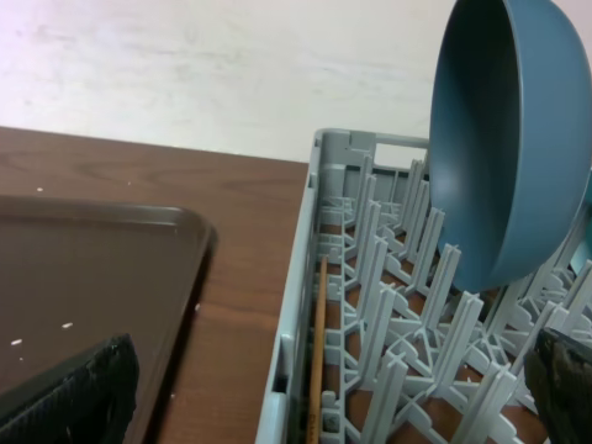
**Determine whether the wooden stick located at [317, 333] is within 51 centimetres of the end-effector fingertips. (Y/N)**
Y

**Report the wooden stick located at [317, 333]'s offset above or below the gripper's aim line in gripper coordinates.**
down: 12.9 centimetres

